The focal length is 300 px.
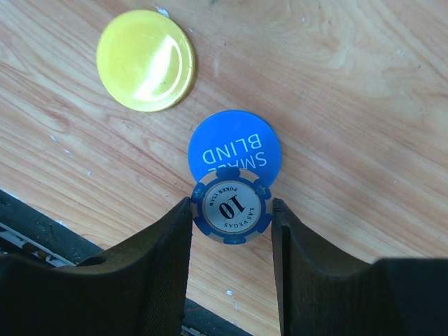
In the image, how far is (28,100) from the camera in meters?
0.173

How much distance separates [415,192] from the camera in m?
0.161

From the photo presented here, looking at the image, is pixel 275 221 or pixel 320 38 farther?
pixel 320 38

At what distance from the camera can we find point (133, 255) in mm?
82

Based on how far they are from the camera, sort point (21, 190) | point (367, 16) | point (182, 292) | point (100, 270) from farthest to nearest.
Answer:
point (21, 190) → point (367, 16) → point (182, 292) → point (100, 270)

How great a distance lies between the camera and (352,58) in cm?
14.8

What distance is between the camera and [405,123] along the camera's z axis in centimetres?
15.2

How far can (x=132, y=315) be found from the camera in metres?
0.063

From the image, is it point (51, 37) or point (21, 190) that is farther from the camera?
point (21, 190)

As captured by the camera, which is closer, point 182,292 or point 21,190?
point 182,292

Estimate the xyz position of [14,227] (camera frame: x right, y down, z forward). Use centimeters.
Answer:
(-14.5, 4.1, 21.8)

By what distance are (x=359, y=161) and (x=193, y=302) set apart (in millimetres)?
135

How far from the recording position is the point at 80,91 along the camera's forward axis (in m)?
0.168

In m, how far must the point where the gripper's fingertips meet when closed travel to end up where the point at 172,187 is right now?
0.044

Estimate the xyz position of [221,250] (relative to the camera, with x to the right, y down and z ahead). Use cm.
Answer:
(-0.1, 5.0, 18.2)

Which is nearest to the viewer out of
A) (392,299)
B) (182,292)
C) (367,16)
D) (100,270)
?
(392,299)

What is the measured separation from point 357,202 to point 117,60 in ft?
0.493

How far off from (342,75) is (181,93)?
0.274 ft

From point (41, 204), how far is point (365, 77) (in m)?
0.198

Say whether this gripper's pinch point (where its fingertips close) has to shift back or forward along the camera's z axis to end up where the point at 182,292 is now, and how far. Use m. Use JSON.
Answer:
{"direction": "back", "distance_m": 0.040}

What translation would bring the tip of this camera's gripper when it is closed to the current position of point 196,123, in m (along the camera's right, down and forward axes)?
(-0.020, -0.043, 0.016)

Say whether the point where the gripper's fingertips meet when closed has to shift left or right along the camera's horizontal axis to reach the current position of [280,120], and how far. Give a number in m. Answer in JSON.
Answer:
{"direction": "right", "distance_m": 0.025}

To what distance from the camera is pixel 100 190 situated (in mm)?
181

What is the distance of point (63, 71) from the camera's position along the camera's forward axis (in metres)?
0.166

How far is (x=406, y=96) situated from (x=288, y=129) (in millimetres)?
63

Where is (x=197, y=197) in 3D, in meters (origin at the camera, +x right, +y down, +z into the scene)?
(-0.012, 0.014, 0.142)

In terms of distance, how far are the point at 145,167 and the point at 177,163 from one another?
0.062 feet
